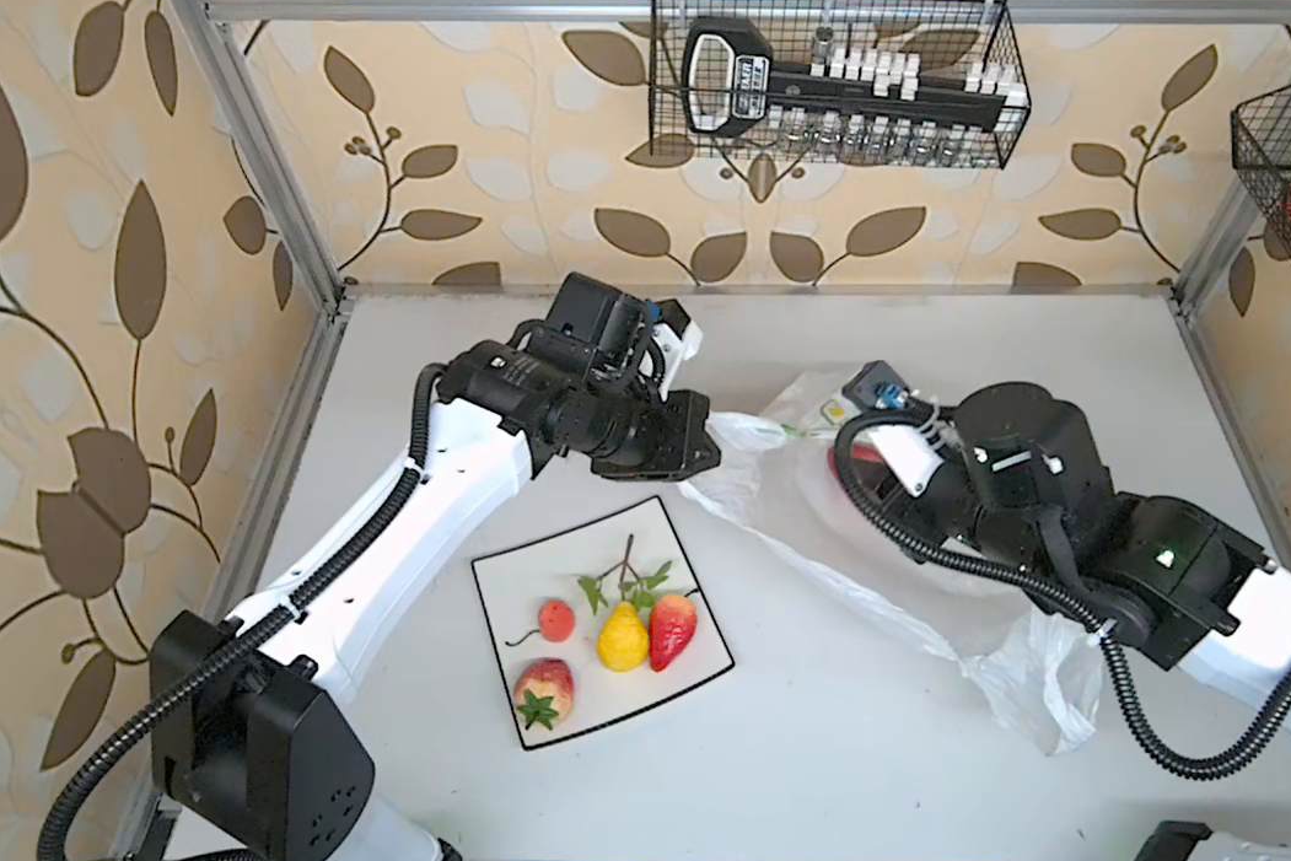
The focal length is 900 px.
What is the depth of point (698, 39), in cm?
82.3
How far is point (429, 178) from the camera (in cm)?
114.0
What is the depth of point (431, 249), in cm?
122.5
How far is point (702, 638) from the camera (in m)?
0.905
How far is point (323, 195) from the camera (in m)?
1.161
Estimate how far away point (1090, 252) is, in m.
1.216
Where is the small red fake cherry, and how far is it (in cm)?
(558, 619), 90.0 cm
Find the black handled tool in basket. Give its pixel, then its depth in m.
(731, 79), 0.857 m
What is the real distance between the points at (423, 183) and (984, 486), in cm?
86.3
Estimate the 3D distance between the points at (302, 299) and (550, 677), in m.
0.680
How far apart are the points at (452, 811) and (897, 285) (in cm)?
84.2
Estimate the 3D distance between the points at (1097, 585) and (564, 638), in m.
0.569
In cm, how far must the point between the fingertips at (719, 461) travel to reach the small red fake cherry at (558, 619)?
25.6
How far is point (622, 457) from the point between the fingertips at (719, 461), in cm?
13.1
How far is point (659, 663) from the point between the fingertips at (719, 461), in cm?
22.8
